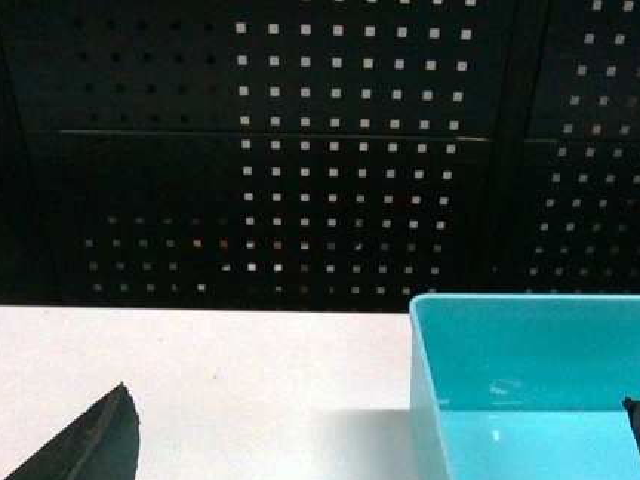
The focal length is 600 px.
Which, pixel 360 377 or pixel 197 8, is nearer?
pixel 360 377

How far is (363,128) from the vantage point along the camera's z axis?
0.727m

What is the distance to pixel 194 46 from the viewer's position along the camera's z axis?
0.689 m

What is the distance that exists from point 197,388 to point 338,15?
0.428m

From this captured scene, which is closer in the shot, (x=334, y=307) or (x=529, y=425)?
(x=529, y=425)

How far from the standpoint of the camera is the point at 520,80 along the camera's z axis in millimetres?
702

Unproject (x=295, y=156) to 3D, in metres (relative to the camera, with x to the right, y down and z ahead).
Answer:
(-0.029, -0.102, 0.744)

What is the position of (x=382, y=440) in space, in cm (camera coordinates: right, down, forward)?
(4.3, 13.8, 40.3)

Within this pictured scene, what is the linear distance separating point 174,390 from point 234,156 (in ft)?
1.157

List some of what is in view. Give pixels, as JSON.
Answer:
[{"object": "tub", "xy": [590, 468]}]

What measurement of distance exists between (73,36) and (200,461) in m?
0.511

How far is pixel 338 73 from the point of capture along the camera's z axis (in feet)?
2.286

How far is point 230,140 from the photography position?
0.737m

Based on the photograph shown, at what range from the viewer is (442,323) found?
374 millimetres

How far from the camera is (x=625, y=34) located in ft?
2.232

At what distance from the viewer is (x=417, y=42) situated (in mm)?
678

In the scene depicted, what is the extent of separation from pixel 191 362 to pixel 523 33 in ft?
1.658

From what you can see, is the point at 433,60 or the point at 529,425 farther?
the point at 433,60
